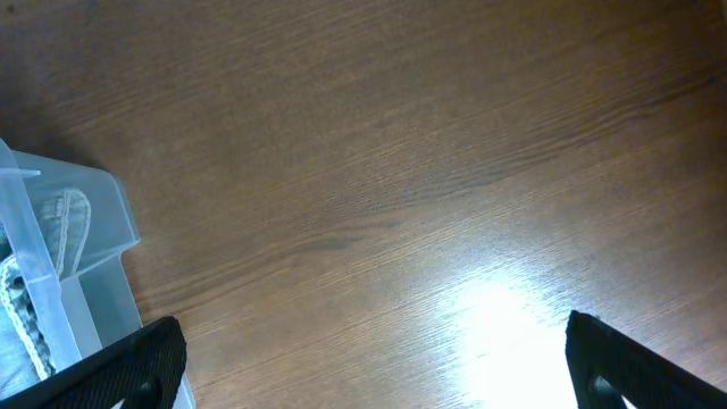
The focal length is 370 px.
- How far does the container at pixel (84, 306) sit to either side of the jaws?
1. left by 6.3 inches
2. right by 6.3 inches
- 1. left by 6.3 inches
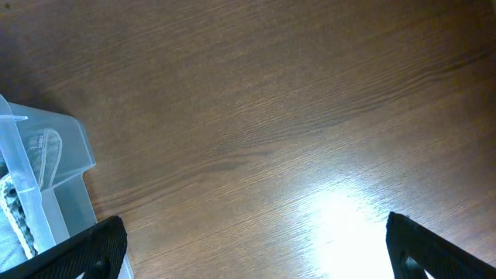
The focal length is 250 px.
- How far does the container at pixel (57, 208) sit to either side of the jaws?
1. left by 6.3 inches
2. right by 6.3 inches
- 1. left by 6.3 inches
